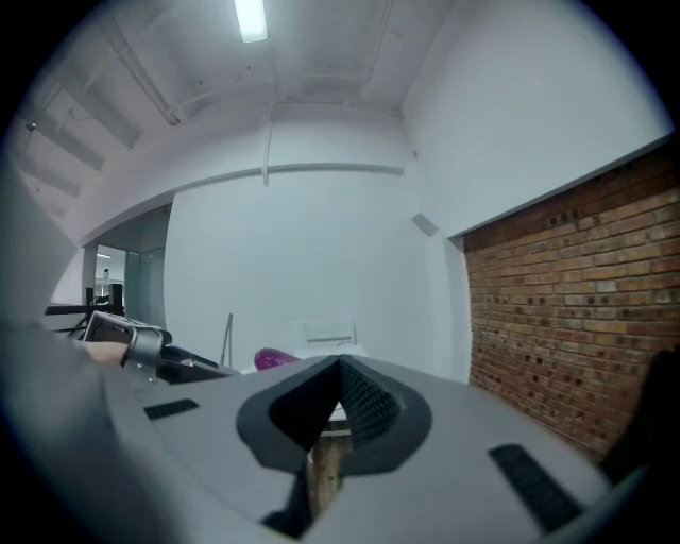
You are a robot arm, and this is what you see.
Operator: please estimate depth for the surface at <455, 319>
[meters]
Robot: About 1.070 metres
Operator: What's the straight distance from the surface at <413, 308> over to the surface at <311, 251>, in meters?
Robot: About 0.910 metres
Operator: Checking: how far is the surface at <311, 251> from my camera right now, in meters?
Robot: About 1.160 metres
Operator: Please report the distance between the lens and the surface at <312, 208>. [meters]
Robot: About 1.196 metres
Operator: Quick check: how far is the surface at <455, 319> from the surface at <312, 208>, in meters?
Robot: About 1.401 metres
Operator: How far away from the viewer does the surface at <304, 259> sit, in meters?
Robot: About 1.148 metres
